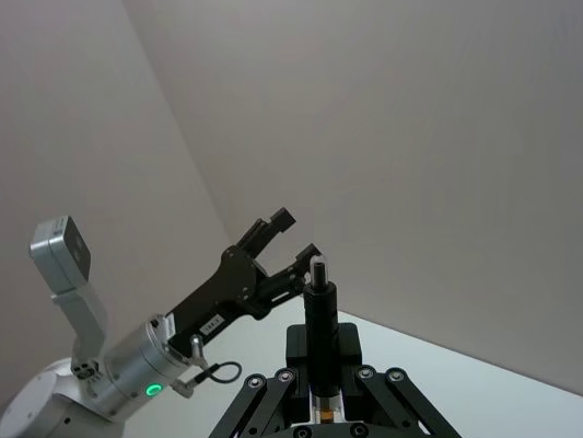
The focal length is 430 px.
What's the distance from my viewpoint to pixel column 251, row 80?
It's about 25.6 inches away.
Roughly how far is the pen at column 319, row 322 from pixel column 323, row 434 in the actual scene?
About 1.7 inches apart.
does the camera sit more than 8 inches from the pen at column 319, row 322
no
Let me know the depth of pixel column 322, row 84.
Its depth is about 21.0 inches.
